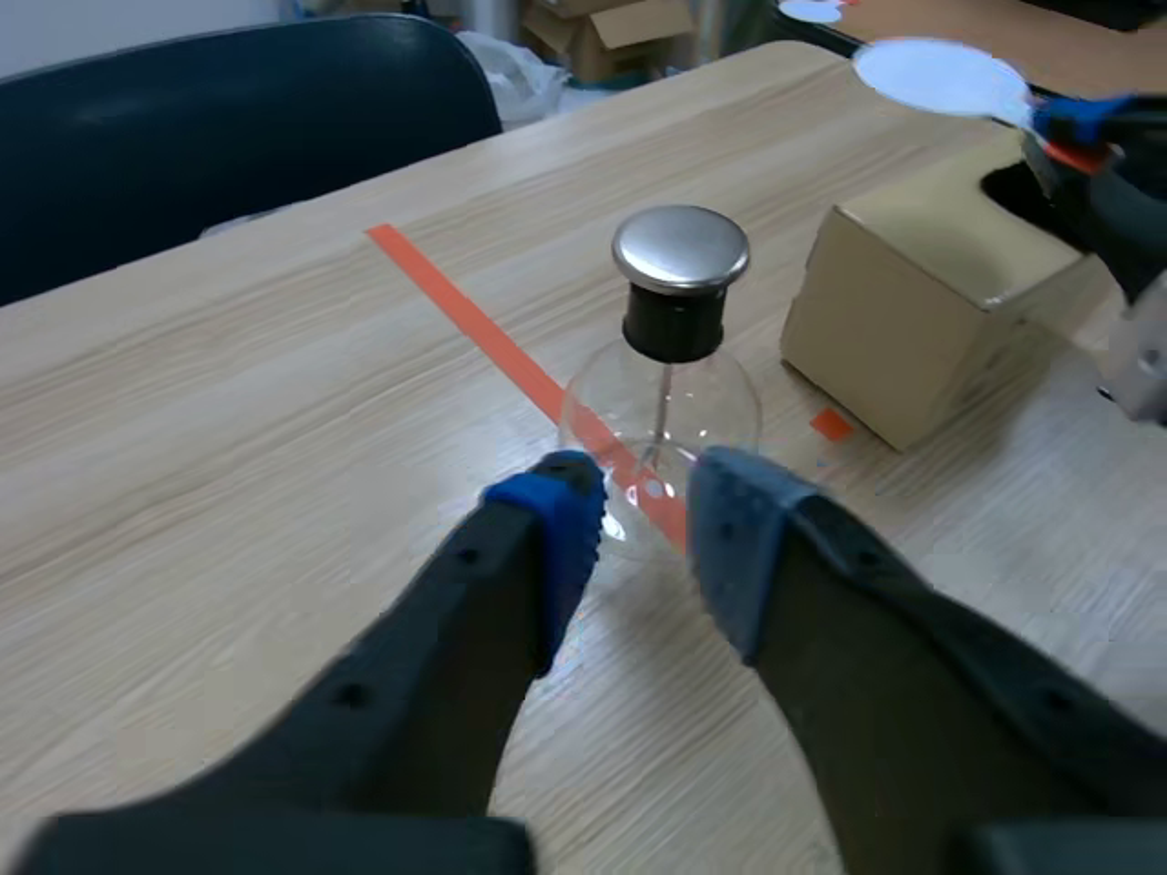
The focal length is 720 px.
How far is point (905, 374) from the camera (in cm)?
37.0
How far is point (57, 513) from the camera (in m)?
0.35
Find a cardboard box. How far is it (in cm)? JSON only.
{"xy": [925, 281], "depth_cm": 33.9}
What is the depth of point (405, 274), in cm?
48.2
